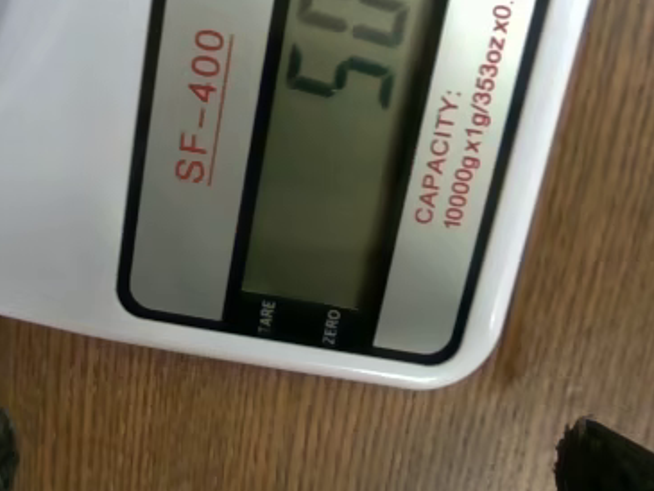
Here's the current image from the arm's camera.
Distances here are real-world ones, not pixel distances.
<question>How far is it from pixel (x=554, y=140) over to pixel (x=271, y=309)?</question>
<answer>57mm</answer>
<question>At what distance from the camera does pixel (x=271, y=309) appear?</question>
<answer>93mm</answer>
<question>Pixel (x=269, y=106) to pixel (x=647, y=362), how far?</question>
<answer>83mm</answer>
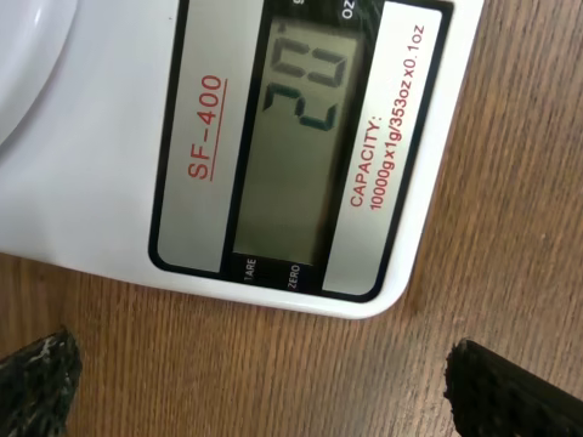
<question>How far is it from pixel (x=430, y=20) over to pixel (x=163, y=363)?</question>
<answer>118mm</answer>
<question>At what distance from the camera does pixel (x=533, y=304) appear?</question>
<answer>109mm</answer>
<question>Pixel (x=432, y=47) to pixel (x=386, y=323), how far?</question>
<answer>72mm</answer>
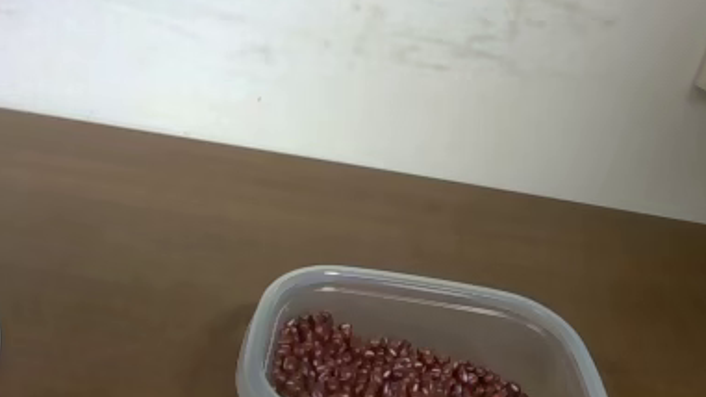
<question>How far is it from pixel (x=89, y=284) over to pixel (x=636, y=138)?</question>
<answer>514mm</answer>
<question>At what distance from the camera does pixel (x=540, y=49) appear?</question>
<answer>567mm</answer>
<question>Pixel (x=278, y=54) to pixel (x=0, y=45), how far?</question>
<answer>267mm</answer>
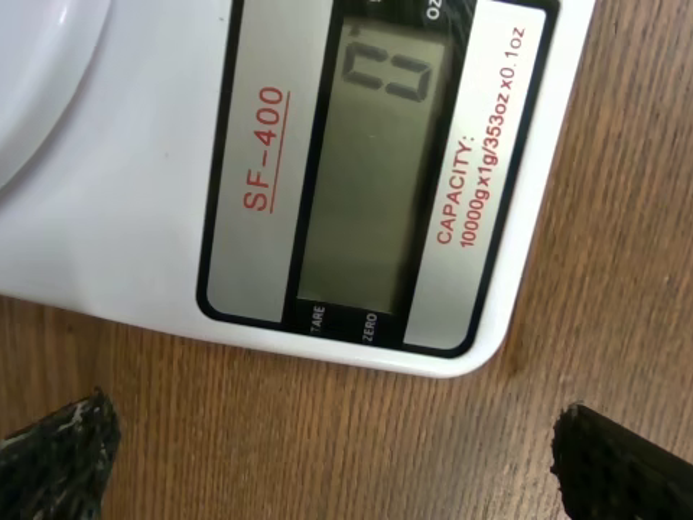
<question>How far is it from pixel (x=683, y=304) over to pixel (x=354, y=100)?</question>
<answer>85mm</answer>
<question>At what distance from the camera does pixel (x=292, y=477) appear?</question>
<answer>123mm</answer>
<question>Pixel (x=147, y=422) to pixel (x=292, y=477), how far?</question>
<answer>42mm</answer>
